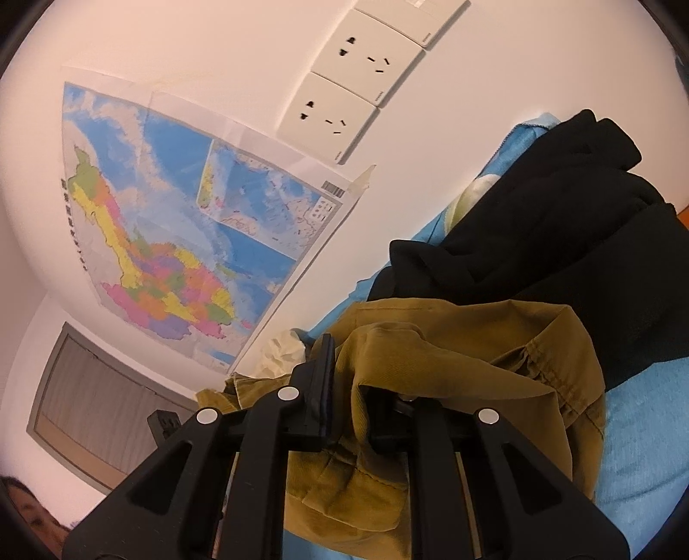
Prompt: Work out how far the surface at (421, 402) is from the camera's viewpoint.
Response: ~7.4 centimeters.

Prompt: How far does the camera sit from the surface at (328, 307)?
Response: ~50.2 centimeters.

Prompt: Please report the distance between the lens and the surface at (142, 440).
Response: ~107.3 centimeters.

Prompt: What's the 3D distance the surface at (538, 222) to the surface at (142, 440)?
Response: ~196.2 centimeters.

